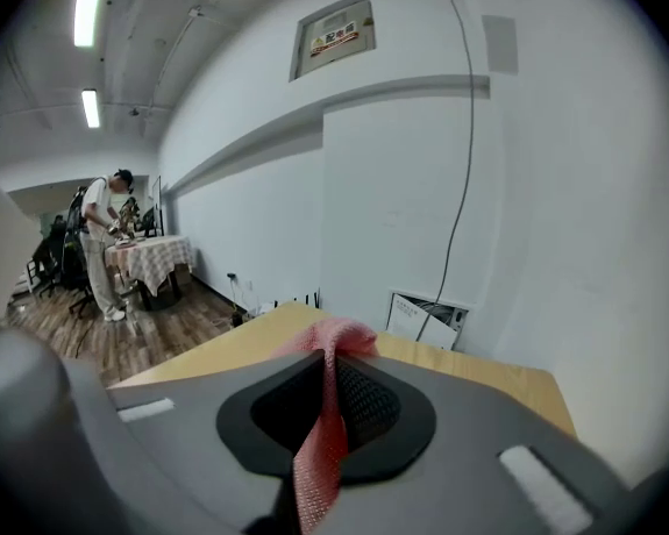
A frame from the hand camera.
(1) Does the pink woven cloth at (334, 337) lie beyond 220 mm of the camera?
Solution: no
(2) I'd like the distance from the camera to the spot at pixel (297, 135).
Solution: 857 mm
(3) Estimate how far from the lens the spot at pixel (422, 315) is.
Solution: 553 mm
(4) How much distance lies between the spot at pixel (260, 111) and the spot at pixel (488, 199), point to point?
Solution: 1196 mm
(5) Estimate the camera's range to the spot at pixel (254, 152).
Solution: 1061 mm
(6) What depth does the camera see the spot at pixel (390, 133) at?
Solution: 532 mm
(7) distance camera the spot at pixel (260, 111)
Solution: 764 mm
